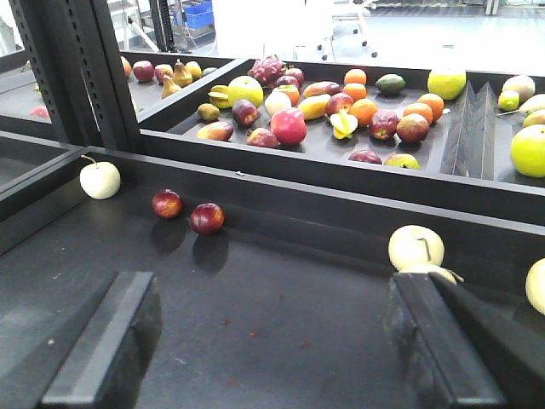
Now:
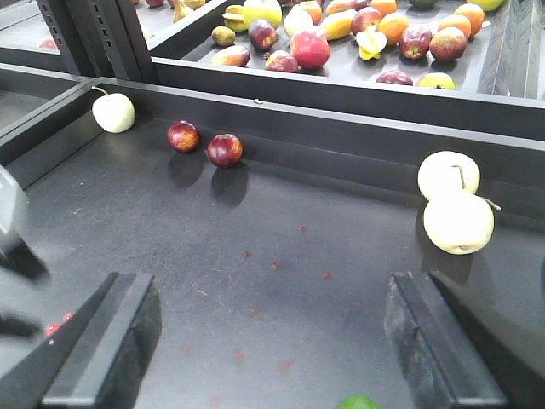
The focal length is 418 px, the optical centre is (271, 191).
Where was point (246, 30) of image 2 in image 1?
[230, 107]
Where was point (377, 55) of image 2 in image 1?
[349, 135]
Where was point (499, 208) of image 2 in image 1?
[462, 279]
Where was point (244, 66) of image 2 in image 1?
[227, 140]
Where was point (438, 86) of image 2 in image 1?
[404, 165]
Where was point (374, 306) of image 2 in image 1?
[349, 375]
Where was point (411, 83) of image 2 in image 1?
[380, 162]
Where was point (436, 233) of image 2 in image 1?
hidden
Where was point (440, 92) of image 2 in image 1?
[406, 171]
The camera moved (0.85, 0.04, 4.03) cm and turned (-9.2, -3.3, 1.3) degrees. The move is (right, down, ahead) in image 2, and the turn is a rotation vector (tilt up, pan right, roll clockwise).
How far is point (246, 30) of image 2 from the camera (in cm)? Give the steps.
In image 1: (230, 107)
Lens distortion: small
Corrected for the turn = (230, 107) rotated by (9.2, 3.3, -1.3) degrees = (250, 35)
Parallax in y = 35 − 30 = 5 px, too small to triangulate
Estimated depth ≈ 127.8 cm
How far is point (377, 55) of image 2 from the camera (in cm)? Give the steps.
In image 1: (349, 135)
Lens distortion: small
Corrected for the turn = (349, 135) rotated by (9.2, 3.3, -1.3) degrees = (375, 61)
Parallax in y = 61 − 55 = 6 px, too small to triangulate
Estimated depth ≈ 101.8 cm
